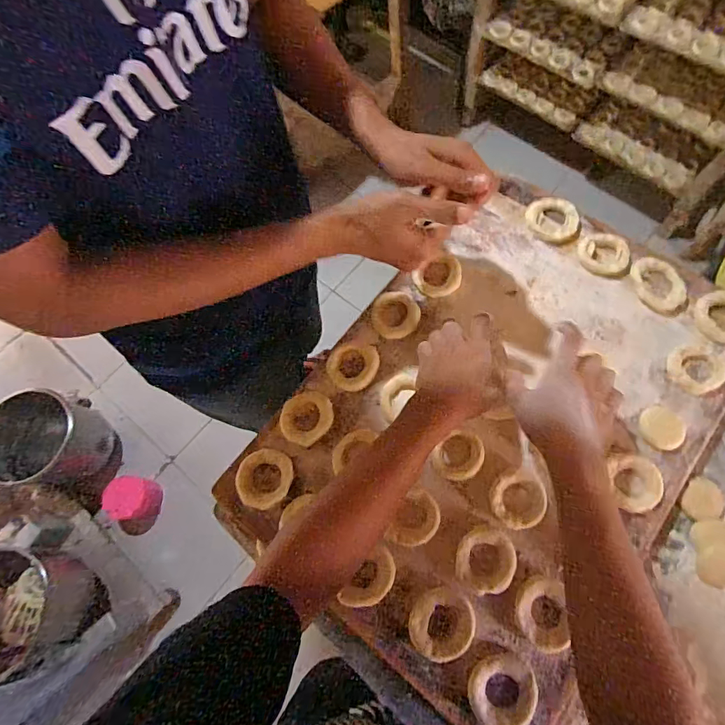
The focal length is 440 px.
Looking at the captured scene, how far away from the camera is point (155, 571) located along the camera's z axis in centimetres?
148.8

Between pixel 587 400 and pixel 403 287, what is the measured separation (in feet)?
0.893

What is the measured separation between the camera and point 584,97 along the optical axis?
4.739ft

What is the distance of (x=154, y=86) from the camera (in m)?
0.381

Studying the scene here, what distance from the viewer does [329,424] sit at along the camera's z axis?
1.796ft

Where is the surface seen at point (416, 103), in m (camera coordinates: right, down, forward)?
(0.228, -1.059, 1.760)

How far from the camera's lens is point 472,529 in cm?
48.7

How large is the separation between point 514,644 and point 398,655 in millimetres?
118

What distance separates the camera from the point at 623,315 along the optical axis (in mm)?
548

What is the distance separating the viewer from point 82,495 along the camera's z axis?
1.410 metres

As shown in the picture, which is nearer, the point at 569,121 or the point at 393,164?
the point at 393,164

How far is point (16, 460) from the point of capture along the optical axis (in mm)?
1270

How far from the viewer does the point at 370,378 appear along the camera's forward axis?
556mm

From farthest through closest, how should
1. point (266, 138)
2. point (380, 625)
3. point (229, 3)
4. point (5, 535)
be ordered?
point (5, 535)
point (266, 138)
point (380, 625)
point (229, 3)

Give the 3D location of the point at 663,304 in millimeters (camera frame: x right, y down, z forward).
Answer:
(380, -74, 533)

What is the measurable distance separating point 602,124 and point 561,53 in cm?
26.7

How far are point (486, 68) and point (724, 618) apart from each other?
174.0 centimetres

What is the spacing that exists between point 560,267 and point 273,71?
430 millimetres

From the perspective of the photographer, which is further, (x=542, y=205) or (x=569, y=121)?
(x=569, y=121)

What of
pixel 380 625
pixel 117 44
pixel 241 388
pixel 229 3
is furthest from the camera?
pixel 241 388

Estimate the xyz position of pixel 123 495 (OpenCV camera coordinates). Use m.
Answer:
(-0.710, 0.396, 1.388)

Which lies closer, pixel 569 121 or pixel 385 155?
pixel 385 155

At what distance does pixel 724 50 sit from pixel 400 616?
1.455 meters
